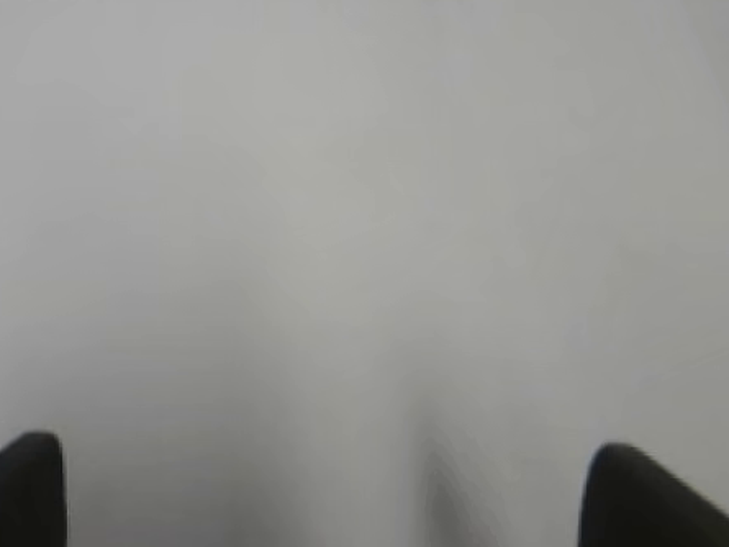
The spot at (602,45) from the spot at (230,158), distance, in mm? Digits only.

161

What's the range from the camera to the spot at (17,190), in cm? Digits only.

27.3

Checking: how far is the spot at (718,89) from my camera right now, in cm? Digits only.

31.8

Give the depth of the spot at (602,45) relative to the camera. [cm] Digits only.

33.6

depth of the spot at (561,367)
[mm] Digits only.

233

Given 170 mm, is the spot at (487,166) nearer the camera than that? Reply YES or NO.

NO

